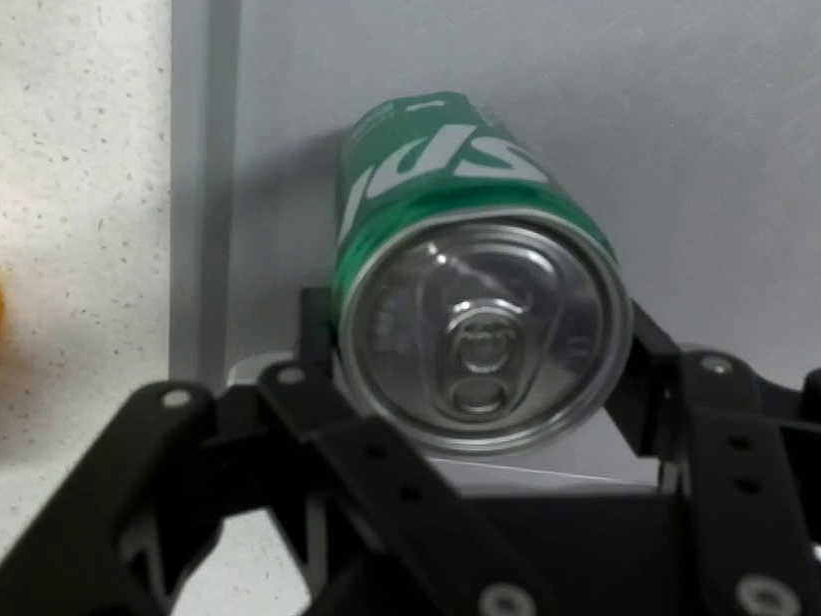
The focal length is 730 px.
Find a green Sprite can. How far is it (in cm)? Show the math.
Position in the image: (480, 302)
Opposite edges: (335, 272), (618, 272)
Size in pixels = 618 - 335 = 283 px
Actual size ~ 5.1 cm
Depth = focal length * actual size / size in pixels = 730 * 5.1 / 283 = 13.2 cm
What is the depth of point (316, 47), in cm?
25.1
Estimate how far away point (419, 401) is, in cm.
13.8
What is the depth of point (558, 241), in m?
0.127
